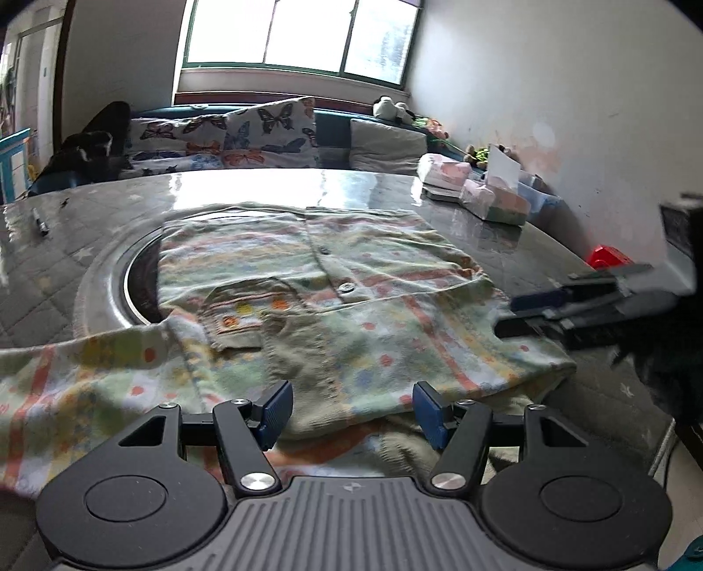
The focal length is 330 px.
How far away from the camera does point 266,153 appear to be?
169.7 cm

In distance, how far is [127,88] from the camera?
1.24 m

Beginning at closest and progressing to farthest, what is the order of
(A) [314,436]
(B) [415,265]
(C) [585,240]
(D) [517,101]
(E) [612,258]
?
(A) [314,436] → (B) [415,265] → (E) [612,258] → (C) [585,240] → (D) [517,101]

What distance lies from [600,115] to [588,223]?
0.67 m

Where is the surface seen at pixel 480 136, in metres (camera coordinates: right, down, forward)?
(0.941, -1.304, 2.069)

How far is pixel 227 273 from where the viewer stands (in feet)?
0.89

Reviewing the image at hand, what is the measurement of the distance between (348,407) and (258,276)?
15.8 centimetres

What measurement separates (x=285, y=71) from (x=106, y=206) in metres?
2.56

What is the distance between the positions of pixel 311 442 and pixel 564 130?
216.8cm

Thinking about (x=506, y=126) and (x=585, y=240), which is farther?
(x=506, y=126)

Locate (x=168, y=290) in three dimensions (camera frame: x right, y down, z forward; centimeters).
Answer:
(-15.1, -1.6, 23.1)

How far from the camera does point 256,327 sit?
22.1 cm

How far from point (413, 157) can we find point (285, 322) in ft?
7.20

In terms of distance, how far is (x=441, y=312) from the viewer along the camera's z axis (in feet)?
0.87

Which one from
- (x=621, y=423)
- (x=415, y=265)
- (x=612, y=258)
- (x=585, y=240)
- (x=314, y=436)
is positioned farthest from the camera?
(x=585, y=240)

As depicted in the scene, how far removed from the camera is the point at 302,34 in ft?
6.63

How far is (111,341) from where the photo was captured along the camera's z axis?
0.545 ft

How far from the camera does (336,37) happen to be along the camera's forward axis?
2140 mm

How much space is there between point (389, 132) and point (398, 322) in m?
2.15

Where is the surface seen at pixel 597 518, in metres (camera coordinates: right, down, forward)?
(0.045, 0.039, 0.038)

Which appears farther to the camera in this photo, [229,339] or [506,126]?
[506,126]

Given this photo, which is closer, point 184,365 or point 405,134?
point 184,365

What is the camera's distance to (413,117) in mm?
2176
